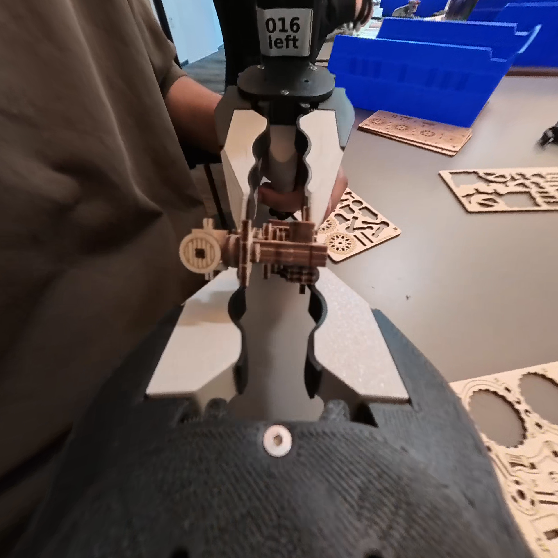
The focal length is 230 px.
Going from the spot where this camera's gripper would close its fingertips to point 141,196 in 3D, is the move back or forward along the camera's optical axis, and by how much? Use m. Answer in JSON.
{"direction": "forward", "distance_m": 0.041}

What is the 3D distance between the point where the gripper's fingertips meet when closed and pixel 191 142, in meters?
0.245

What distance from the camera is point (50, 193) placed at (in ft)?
0.436

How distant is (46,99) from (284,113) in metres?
0.141

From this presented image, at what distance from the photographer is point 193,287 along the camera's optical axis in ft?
0.747

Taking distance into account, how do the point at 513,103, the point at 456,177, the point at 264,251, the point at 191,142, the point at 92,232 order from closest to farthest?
the point at 264,251, the point at 92,232, the point at 191,142, the point at 456,177, the point at 513,103

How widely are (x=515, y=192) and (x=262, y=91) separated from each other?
0.339m

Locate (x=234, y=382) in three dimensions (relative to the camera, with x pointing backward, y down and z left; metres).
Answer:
(-0.071, 0.032, 0.014)

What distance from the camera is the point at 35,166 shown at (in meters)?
0.127

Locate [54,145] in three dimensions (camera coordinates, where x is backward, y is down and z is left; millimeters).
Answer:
(-135, -77, 130)

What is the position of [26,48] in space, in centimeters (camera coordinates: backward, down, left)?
(-11.9, -11.8, 12.9)

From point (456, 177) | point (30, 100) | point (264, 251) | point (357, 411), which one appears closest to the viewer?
point (357, 411)

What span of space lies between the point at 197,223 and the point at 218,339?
0.718 ft

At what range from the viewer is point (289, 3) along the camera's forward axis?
151mm

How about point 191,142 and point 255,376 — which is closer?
point 255,376

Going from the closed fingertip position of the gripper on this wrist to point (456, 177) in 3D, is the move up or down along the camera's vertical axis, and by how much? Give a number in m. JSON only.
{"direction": "up", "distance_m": 0.127}

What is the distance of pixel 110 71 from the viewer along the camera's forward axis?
17.3 centimetres

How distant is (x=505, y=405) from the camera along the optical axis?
16.1 cm

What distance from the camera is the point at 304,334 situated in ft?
0.642

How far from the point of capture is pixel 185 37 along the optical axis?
3.441 meters

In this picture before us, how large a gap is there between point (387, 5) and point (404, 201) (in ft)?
4.788

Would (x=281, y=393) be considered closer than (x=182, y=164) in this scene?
Yes

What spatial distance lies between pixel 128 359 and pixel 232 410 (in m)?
0.115

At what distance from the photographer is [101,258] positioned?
6.98 inches

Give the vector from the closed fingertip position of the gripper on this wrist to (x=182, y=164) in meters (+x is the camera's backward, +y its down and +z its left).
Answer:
(-0.088, -0.103, 0.099)

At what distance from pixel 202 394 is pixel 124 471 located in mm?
21
